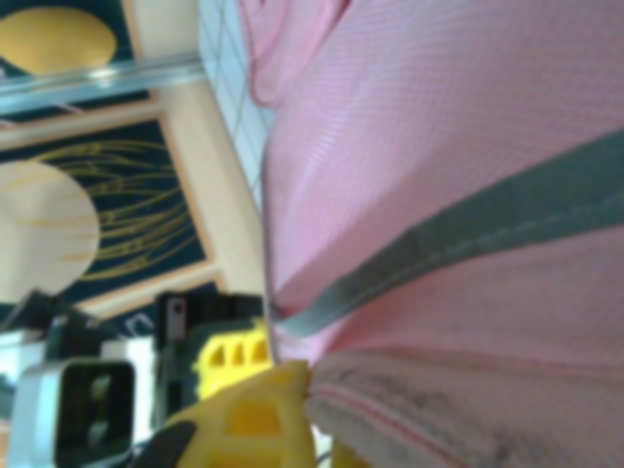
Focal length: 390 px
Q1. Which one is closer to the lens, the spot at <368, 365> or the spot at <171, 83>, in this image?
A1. the spot at <368, 365>

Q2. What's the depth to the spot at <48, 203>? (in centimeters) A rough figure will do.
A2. 69 cm

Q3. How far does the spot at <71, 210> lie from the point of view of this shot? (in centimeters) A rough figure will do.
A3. 70 cm

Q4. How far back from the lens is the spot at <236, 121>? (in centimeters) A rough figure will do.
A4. 65 cm

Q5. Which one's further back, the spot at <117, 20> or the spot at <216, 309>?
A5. the spot at <117, 20>

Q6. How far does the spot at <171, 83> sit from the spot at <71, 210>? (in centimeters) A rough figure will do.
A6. 33 cm

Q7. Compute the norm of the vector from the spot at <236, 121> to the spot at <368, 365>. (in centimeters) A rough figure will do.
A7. 62 cm

